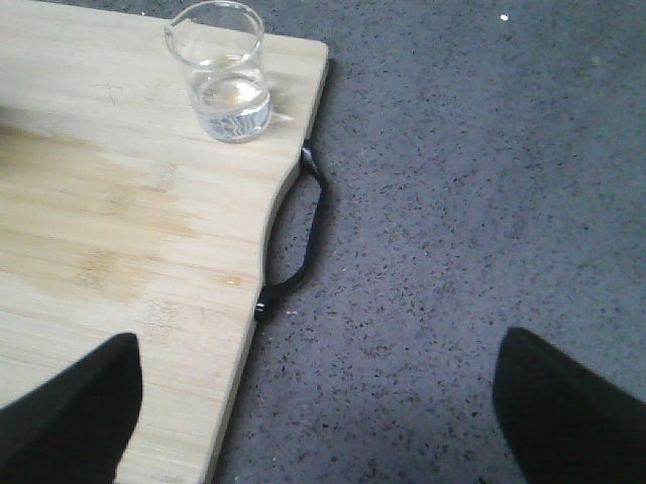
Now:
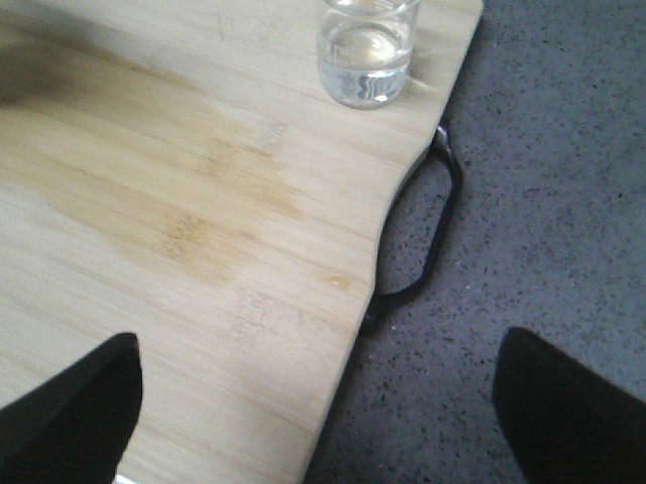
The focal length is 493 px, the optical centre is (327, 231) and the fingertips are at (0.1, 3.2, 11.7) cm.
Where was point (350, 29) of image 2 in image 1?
[218, 81]
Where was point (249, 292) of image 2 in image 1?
[157, 302]
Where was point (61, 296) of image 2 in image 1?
out of view
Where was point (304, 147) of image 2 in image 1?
[192, 180]
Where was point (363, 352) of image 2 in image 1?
[264, 336]
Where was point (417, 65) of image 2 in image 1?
[280, 103]
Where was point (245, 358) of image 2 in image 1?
[158, 354]
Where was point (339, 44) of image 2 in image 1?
[209, 95]
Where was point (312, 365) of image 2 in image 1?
[215, 349]
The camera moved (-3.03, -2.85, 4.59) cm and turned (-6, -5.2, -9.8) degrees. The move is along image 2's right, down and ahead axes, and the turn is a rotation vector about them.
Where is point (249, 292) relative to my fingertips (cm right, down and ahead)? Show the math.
Same point in image 1: (157, 302)
Lens distortion: small
Corrected for the turn = (157, 302) rotated by (6, 5.2, 9.8) degrees = (202, 224)
Parallax in y = 224 - 292 = -68 px
Pixels from centre = 224 - 231 = -7 px
Depth = (focal length * move down - pixels from centre * move ahead) / parallax = (493 * (-2.85) - (-7) * 4.59) / (-68) = (-1405.05 - (-32.13)) / (-68) = -1372.92 / (-68) = 20.2 cm
Right of the camera = (x - centre x) * depth / focal length = (249 - 327) * 20.2 / 493 = -3.2 cm
Down from the camera = (y - centre y) * depth / focal length = (292 - 231) * 20.2 / 493 = 2.5 cm
Offset = (right, down, depth) - fingertips = (-3.2, 2.5, 20.2) - (0.1, 3.2, 11.7) = (-3.3, -0.7, 8.5) cm
Would closing now pinch that exact spot? no
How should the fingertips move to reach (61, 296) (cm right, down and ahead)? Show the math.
Same point in image 1: out of view, so can't triangulate
Depth by eye ~ 19.9 cm
Right of the camera = (x - centre x) * depth / focal length = (61 - 327) * 19.9 / 493 = -10.7 cm
Down from the camera = (y - centre y) * depth / focal length = (296 - 231) * 19.9 / 493 = 2.6 cm
Offset = (right, down, depth) - fingertips = (-10.7, 2.6, 19.9) - (0.1, 3.2, 11.7) = (-10.8, -0.6, 8.2) cm
Would closing now pinch that exact spot? no
